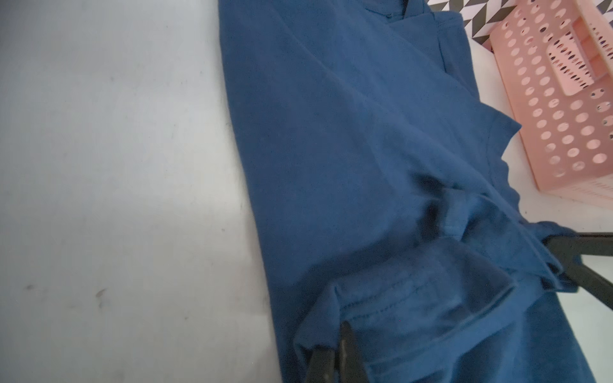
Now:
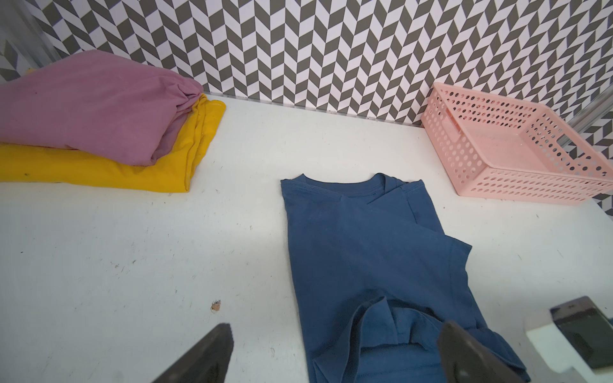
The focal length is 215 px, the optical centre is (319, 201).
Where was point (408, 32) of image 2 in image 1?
out of view
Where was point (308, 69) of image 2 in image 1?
out of view
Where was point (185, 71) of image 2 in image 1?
out of view
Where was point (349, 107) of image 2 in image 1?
out of view
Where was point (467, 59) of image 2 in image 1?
out of view
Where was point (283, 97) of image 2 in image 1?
out of view
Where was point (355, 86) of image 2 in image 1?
out of view
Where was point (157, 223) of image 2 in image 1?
out of view
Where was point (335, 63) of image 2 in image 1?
out of view
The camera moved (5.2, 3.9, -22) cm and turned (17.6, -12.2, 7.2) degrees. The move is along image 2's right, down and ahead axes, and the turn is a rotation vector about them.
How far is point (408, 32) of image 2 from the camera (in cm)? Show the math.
Match in image 1: out of view, so can't triangulate
Depth by eye ≈ 40.8 cm
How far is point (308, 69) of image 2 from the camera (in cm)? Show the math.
Match in image 1: out of view, so can't triangulate
Depth by eye ≈ 44.4 cm
